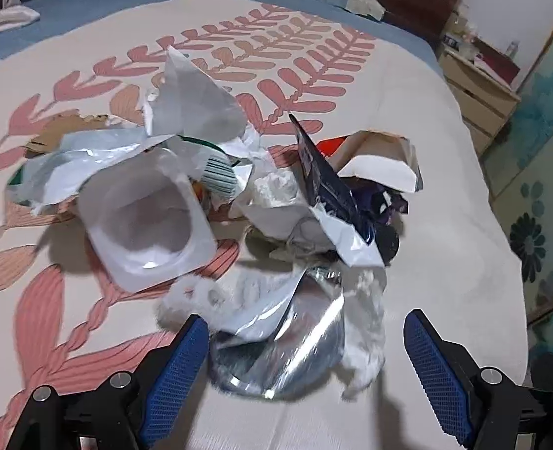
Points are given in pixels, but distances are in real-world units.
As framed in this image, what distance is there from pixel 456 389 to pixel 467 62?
171.5cm

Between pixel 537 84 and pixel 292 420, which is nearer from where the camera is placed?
pixel 292 420

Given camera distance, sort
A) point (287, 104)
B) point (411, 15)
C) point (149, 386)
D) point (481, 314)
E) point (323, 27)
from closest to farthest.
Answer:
1. point (149, 386)
2. point (481, 314)
3. point (287, 104)
4. point (323, 27)
5. point (411, 15)

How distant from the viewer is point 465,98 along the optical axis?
1.33 m

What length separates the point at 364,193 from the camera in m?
0.21

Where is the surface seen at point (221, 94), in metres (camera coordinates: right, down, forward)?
(-0.032, -0.075, 0.164)

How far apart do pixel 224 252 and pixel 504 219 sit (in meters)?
1.46

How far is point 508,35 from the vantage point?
3.967 ft

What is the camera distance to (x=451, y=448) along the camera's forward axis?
0.12 metres

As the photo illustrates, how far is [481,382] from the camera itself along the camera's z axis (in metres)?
0.06

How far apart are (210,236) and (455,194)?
0.29 meters

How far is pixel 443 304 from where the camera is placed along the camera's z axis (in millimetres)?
200

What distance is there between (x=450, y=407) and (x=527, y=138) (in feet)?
5.78

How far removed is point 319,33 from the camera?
628 millimetres

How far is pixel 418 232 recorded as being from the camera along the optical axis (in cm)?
24.7

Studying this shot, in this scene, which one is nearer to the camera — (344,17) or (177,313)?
(177,313)

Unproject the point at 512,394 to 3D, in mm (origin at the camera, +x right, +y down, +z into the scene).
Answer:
(63, 45, 54)

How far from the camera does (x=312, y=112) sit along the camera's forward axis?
351mm

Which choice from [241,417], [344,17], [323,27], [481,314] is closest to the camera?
[241,417]

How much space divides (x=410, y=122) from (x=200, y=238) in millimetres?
379

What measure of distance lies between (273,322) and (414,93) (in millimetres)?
544

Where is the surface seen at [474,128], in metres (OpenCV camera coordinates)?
(1.108, -0.572, 1.422)

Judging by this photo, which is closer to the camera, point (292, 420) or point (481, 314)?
point (292, 420)
